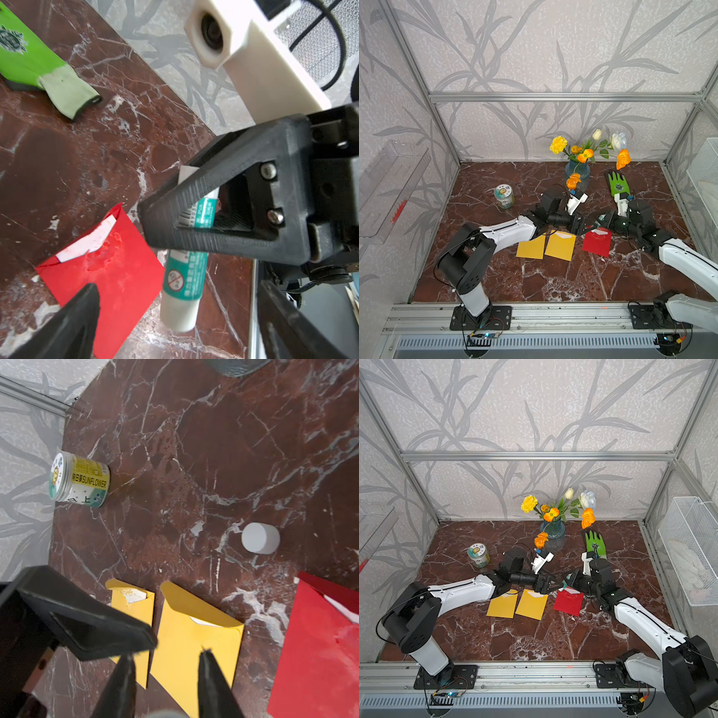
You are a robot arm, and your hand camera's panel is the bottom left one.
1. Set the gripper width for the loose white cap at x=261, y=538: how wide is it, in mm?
About 31 millimetres.
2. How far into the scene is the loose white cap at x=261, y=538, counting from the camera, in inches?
About 8 inches.
